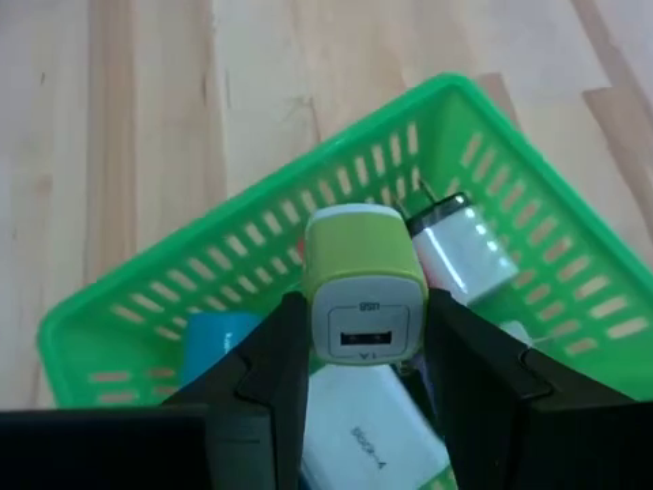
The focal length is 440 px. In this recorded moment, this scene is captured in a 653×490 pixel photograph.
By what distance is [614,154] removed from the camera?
0.180 m

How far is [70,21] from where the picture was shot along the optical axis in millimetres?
254

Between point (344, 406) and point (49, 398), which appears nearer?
point (344, 406)

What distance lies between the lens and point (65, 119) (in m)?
0.231

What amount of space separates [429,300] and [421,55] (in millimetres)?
153

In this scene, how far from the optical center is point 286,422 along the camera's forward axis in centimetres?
7.4

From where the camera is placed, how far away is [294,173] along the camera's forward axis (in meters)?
0.135

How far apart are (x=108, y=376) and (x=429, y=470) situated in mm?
100

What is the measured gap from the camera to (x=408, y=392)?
0.456 ft

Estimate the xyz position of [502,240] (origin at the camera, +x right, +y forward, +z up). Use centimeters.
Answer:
(6.0, 14.8, 0.2)

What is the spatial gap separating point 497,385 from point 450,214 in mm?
88

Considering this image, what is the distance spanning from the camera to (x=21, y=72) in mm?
246

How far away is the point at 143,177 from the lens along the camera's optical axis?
21.2cm

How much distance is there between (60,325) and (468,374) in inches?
4.56

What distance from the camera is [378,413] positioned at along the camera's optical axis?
0.439 feet

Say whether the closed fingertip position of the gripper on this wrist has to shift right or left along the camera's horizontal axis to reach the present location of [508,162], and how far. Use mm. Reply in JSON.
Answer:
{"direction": "right", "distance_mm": 42}

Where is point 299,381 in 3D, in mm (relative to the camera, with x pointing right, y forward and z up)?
(-5, 86, -26)

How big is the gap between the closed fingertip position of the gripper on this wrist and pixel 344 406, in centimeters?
4.2

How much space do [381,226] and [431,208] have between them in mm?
41

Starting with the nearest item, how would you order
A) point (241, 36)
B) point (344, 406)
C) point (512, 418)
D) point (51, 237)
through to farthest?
1. point (512, 418)
2. point (344, 406)
3. point (51, 237)
4. point (241, 36)

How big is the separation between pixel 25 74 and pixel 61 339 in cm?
19.2

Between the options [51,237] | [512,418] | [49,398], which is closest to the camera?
[512,418]

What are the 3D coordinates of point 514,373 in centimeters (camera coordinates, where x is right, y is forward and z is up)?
(2.9, 6.6, -1.9)

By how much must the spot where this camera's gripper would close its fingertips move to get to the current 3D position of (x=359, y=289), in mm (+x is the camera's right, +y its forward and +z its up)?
(-5, -9, 8)

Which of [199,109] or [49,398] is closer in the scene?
[49,398]

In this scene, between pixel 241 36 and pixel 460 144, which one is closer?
pixel 460 144

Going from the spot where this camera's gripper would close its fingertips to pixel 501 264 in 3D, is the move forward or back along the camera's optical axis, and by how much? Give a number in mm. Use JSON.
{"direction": "forward", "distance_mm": 32}
